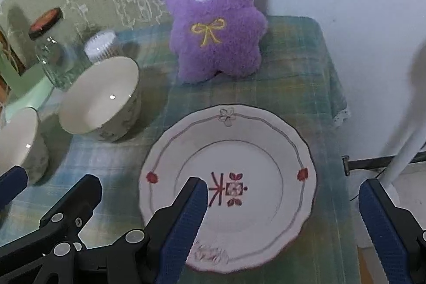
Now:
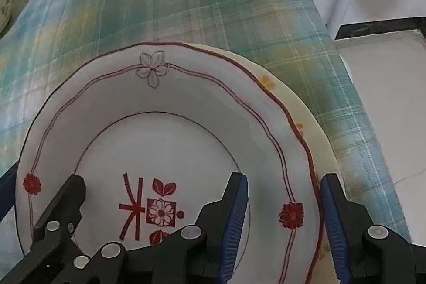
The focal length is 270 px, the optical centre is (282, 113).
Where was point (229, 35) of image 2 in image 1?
out of view
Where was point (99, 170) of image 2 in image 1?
out of view
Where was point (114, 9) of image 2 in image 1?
hidden
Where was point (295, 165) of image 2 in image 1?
out of view
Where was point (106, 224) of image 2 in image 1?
out of view
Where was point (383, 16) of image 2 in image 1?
out of view
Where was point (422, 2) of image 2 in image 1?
out of view
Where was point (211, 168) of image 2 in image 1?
out of view
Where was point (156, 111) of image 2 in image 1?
out of view
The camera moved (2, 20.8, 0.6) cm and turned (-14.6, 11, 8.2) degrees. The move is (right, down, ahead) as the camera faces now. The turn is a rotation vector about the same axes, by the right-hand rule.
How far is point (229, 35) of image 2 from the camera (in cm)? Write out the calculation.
Match in image 1: out of view, so can't triangulate
Estimated depth ≈ 21.2 cm
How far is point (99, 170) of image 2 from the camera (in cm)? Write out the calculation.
Match in image 1: out of view, so can't triangulate
Estimated depth ≈ 13.2 cm
